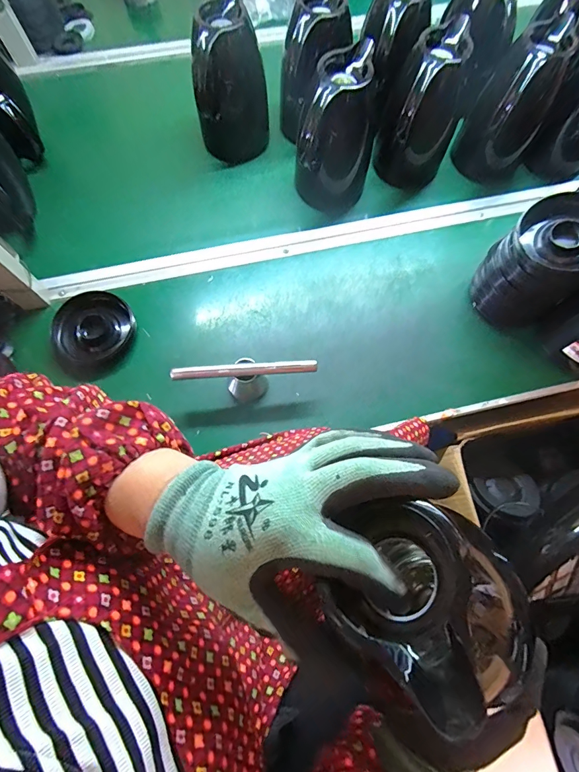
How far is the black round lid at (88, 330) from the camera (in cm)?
58.7
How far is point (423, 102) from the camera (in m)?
0.566
